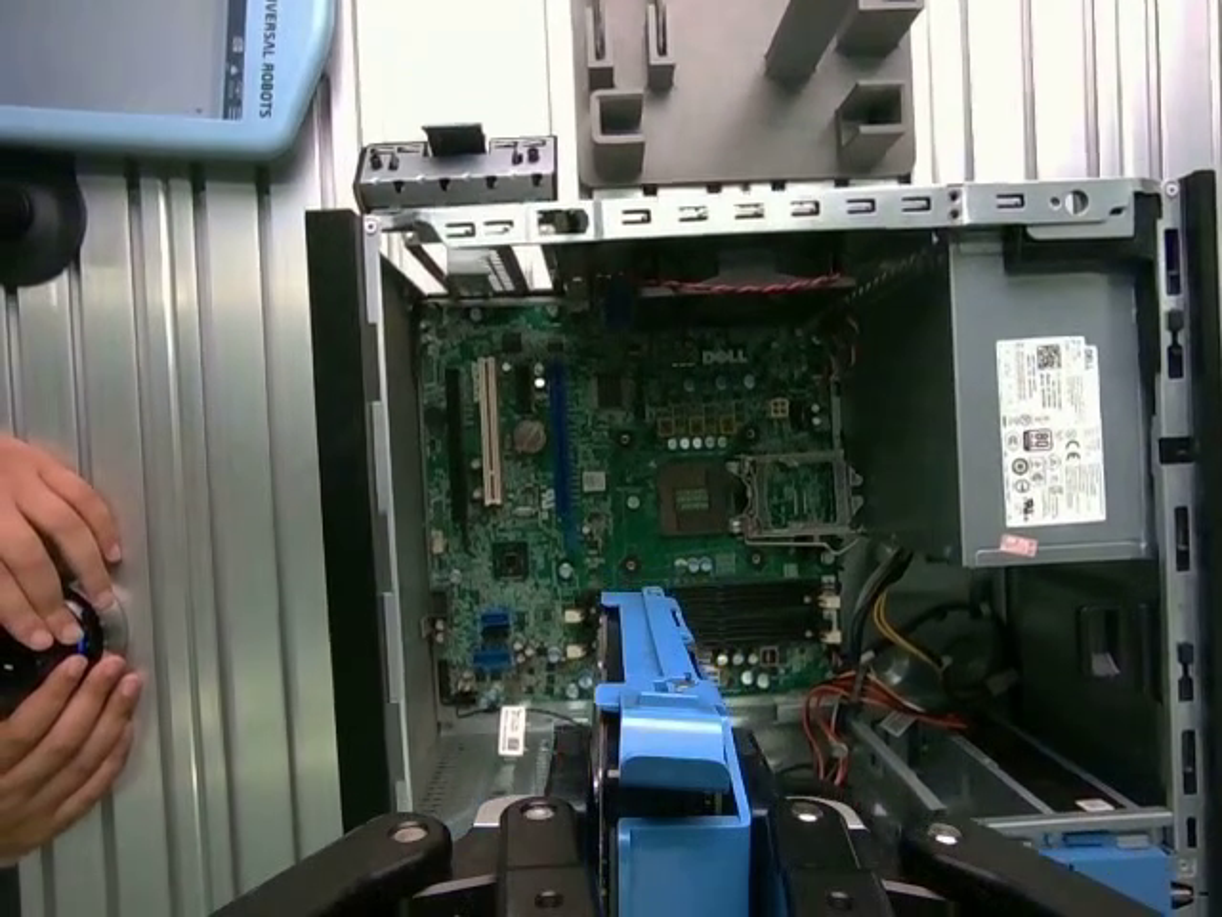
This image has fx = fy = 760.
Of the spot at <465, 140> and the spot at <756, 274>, the spot at <465, 140> is lower.
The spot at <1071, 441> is 6 inches above the tabletop.
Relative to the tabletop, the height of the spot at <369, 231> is 7 inches.
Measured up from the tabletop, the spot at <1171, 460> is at 7 inches.
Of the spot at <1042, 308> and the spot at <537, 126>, the spot at <1042, 308> is higher.
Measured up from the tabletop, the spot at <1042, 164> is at 0 inches.
